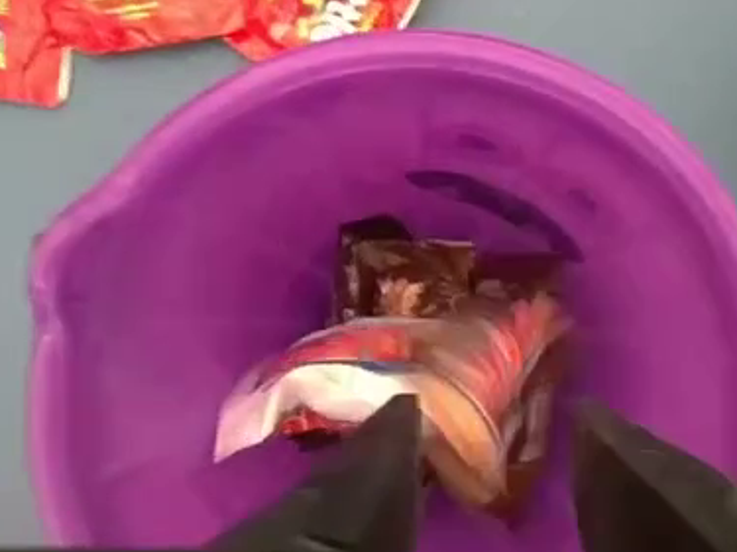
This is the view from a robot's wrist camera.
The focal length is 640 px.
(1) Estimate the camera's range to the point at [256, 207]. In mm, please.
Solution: 174 millimetres
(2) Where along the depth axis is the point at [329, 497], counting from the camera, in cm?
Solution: 6.8 centimetres
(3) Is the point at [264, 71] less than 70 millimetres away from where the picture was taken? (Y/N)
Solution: N
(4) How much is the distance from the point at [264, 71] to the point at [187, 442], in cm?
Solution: 9.6 centimetres
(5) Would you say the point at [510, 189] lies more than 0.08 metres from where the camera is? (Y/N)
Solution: Y
